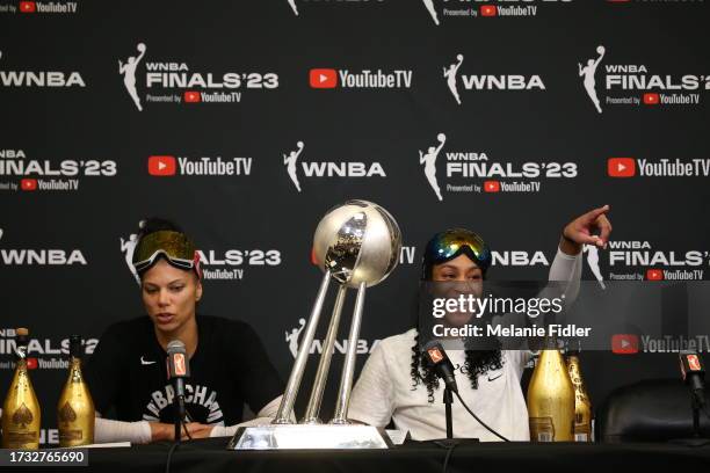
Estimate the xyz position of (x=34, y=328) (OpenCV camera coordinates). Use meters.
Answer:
(-1.15, 0.33, 7.48)

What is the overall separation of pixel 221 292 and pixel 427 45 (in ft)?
3.86

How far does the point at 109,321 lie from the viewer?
754 centimetres

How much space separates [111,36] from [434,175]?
4.23 feet

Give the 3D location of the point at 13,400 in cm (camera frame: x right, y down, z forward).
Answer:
(-73, 35, 448)

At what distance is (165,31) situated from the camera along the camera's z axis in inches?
303

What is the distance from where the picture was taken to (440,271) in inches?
247

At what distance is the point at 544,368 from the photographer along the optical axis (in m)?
4.70

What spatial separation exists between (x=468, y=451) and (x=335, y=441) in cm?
27

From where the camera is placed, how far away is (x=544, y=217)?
7586mm

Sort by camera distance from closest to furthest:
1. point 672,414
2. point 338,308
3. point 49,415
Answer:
1. point 338,308
2. point 672,414
3. point 49,415

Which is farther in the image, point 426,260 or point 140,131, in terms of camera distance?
point 140,131

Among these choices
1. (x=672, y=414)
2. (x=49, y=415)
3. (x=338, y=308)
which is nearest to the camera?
(x=338, y=308)

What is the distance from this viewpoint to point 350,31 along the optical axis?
303 inches

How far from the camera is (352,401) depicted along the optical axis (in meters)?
6.46

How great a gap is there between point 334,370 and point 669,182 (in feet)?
4.58

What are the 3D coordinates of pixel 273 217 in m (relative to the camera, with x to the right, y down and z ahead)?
(-0.30, -0.07, 7.60)

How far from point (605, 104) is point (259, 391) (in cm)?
211

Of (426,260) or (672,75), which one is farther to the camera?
(672,75)

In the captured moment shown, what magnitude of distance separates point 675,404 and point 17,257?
2.86m

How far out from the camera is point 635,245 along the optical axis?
7.58 m

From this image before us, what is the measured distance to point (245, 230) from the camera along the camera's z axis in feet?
24.9
